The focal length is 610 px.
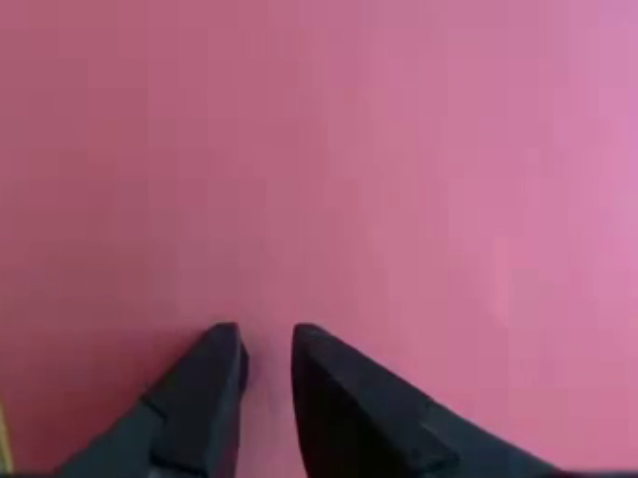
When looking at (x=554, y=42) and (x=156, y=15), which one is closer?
(x=156, y=15)

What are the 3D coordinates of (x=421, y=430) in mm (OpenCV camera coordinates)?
(11, 21, 69)

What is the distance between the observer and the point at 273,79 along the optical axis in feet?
0.374

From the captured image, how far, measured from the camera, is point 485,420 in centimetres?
12.7

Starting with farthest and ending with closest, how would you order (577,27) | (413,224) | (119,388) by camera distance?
(577,27)
(413,224)
(119,388)

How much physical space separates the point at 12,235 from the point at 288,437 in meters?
0.058

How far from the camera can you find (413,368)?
0.119m

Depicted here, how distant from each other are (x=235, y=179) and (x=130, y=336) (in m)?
0.033

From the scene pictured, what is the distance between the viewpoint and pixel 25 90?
0.295 ft

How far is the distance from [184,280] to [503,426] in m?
0.072

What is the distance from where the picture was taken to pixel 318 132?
117 mm

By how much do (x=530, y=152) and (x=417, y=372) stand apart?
0.057m

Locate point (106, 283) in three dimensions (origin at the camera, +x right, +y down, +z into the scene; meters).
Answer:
(-0.034, 0.007, 0.093)

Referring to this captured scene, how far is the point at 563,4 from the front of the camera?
15.4 centimetres

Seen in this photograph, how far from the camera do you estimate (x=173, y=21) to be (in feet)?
0.347

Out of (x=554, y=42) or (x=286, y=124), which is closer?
(x=286, y=124)

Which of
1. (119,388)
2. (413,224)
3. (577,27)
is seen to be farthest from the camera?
(577,27)

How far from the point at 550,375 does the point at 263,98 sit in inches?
3.32

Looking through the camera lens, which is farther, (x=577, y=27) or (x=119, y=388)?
(x=577, y=27)

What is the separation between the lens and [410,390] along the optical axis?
80 mm

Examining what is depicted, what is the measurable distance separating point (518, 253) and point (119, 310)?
0.283 feet

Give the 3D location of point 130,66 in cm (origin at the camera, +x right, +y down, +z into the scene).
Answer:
(-3.2, -3.0, 10.0)

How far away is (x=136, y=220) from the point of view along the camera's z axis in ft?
0.317
